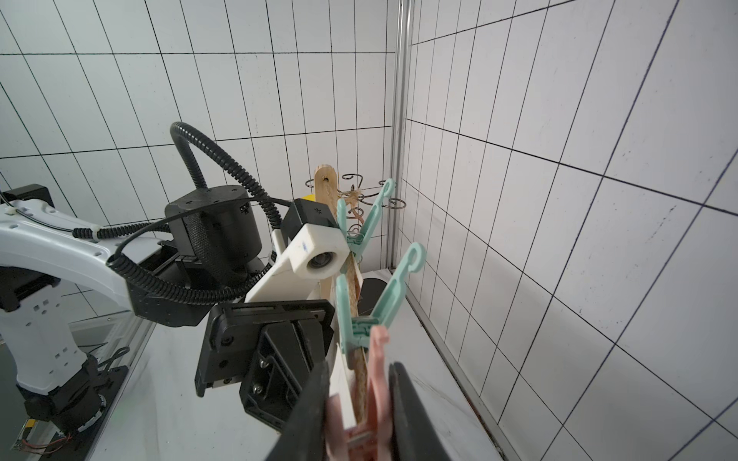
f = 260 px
depth reading for the pink peg @ [378, 359] ... 85 millimetres
pixel [631, 161] distance to camera ... 254 millimetres
estimated 3D distance, the pink peg @ [378, 359] to pixel [398, 188] ... 763 millimetres
measured depth of pixel [172, 322] ... 273 millimetres
